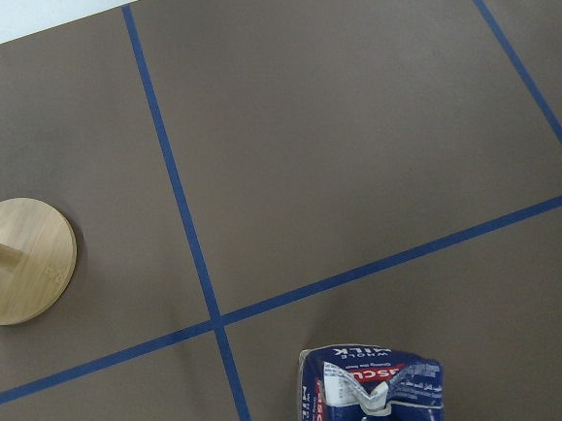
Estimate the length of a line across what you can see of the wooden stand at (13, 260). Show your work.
Real size ≈ 12.6 cm
Edge pixels: (13, 199), (13, 323)
Size in the image = 323 − 199 = 124 px
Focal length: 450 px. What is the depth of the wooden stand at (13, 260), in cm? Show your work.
Depth = focal length × real size ÷ size in the image = 450 × 12.6 ÷ 124 = 45.7 cm
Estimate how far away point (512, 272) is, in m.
0.434
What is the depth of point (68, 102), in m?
0.523
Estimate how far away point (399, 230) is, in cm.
45.3
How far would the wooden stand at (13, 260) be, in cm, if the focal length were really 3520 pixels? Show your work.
Depth = focal length × real size ÷ size in the image = 3520 × 12.6 ÷ 124 = 357.7 cm
